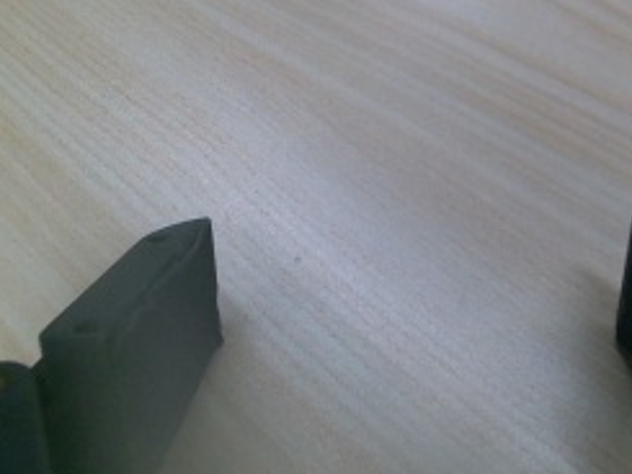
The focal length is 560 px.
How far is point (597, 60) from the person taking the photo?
0.429 ft

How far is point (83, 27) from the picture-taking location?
15.0 cm

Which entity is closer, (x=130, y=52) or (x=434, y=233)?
(x=434, y=233)

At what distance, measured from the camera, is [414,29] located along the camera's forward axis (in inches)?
5.53

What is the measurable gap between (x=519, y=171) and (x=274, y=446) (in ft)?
0.244

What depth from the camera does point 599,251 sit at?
10.8cm

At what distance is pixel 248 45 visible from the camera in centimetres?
14.2

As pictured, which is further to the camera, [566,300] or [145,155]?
[145,155]

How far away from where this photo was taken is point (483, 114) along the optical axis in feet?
0.413

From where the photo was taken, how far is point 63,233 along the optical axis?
121 mm

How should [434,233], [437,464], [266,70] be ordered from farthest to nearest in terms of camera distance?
[266,70] > [434,233] > [437,464]

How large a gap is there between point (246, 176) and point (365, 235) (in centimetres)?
3.0

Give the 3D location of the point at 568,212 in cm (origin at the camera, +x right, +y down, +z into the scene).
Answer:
(5.3, -0.5, 11.2)

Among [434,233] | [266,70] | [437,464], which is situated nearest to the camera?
[437,464]

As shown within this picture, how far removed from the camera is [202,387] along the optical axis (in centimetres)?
10.3

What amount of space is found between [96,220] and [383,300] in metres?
0.062

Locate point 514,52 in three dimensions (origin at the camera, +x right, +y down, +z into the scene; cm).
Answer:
(5.0, -4.6, 13.4)

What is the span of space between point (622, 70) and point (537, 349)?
0.076m

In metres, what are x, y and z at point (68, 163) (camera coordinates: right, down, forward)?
(-0.054, -0.016, 0.129)

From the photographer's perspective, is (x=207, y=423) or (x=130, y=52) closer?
(x=207, y=423)

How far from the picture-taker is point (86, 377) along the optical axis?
0.064m

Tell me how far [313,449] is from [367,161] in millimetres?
60
